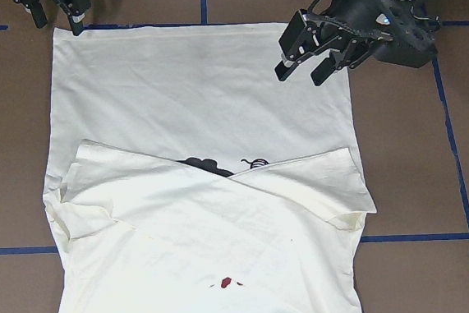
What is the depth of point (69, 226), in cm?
83.1
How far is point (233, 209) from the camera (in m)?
0.849
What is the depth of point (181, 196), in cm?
85.5
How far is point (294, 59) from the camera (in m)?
0.705
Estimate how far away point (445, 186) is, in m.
0.889
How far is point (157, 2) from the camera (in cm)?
101.8
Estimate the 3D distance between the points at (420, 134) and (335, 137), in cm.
14.1
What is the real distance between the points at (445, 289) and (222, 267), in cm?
32.5
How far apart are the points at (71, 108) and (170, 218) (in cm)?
25.3
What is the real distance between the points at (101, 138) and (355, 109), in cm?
41.6
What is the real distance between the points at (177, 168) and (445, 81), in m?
0.485
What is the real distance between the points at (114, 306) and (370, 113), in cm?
50.6
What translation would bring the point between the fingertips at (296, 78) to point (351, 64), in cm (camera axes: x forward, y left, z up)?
-1.2, -7.2, 1.7
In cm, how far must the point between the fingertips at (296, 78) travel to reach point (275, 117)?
16.6
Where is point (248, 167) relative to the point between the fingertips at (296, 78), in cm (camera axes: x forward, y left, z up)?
12.0, 6.4, -11.9
